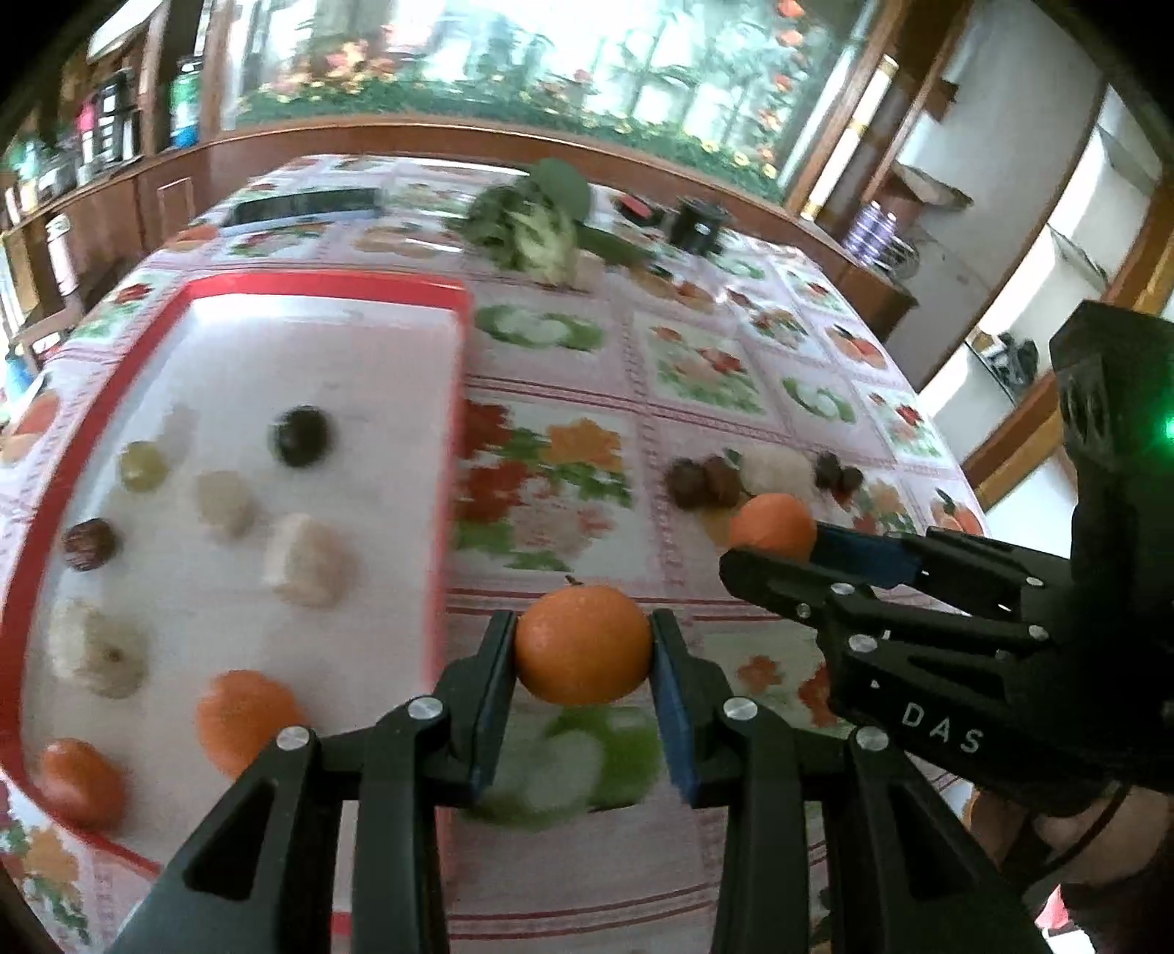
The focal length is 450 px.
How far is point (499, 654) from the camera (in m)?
0.096
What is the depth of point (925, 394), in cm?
107.0
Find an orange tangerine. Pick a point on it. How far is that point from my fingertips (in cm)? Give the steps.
Where the fingertips would meet: pixel (579, 623), depth: about 13.1 cm
Orange tangerine: pixel (584, 643), depth: about 9.8 cm
Ahead = object depth - fingertip depth = 9.8 - 13.1 = -3.3 cm
Right of the fingertips: about 0.1 cm
Down from the fingertips: about -0.4 cm
Straight-line distance = sqrt(ahead^2 + right^2 + down^2) = sqrt((-3.3)^2 + 0.1^2 + (-0.4)^2) = 3.3 cm
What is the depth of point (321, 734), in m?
0.118
